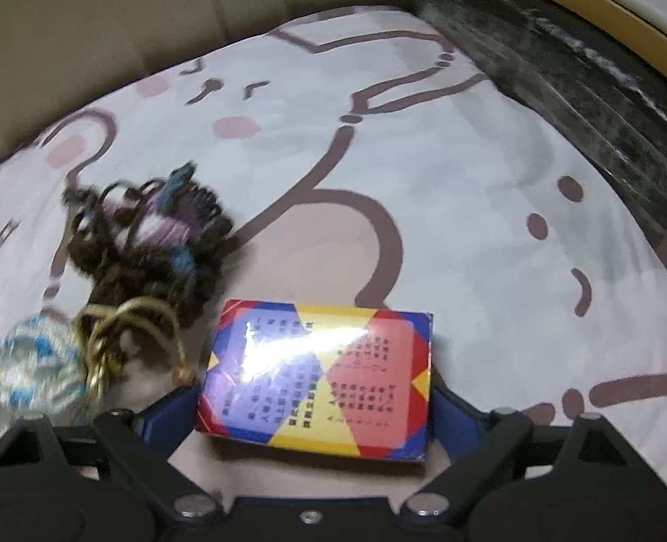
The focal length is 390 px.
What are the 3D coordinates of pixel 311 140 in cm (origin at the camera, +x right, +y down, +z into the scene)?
(-1.4, -8.5, 24.9)

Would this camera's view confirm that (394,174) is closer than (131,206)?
No

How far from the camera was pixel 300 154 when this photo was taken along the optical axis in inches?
9.55

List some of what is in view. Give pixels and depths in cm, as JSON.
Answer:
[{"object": "dark ridged strip", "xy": [573, 100], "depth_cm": 20.9}]

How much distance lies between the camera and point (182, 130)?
0.278m

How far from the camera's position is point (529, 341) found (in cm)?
16.3

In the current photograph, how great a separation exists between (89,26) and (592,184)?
45.0 cm

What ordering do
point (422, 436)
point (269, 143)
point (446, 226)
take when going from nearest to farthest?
1. point (422, 436)
2. point (446, 226)
3. point (269, 143)

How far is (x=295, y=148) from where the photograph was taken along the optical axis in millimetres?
246

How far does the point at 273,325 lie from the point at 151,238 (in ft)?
0.231

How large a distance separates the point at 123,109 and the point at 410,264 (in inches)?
11.78

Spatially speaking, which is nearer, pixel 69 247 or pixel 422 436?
pixel 422 436

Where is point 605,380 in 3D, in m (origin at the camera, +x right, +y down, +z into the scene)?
(0.128, 0.048, 0.148)

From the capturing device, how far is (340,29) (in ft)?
1.103

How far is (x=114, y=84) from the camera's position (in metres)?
0.345

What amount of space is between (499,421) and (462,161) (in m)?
0.178

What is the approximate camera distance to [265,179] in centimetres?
23.4

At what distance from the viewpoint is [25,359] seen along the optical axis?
146mm
